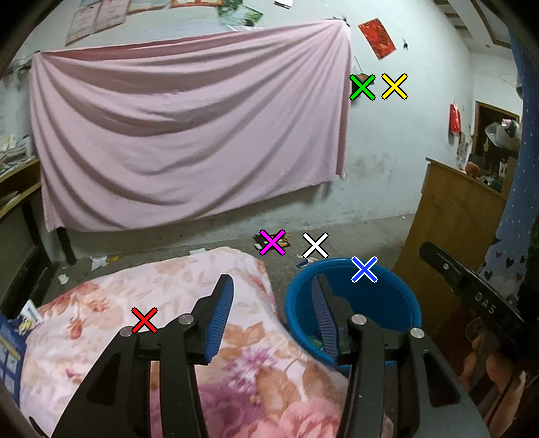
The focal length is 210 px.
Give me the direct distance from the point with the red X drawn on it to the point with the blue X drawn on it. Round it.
Around 43 cm.
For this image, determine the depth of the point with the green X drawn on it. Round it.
Around 100 cm.
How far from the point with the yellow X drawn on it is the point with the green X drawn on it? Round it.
Around 47 cm.
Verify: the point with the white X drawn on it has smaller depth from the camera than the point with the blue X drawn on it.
No.
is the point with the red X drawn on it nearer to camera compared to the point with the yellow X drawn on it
Yes.
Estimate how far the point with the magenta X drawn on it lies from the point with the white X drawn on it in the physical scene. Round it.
Around 28 cm.
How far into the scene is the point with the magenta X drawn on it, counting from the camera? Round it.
Around 131 cm.
